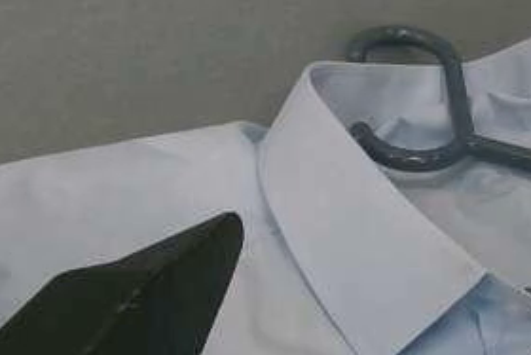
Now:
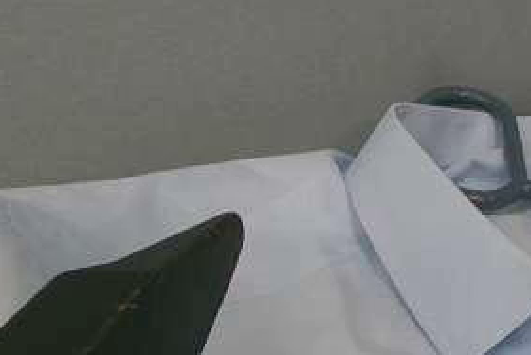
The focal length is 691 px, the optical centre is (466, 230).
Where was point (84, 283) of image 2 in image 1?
on the gripper
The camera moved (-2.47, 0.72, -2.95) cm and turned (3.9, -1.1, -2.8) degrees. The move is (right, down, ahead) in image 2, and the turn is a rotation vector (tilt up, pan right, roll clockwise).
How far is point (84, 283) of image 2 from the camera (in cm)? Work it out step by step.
Match in image 1: it moves with the camera, so can't triangulate
Depth by eye ≈ 12.3 cm
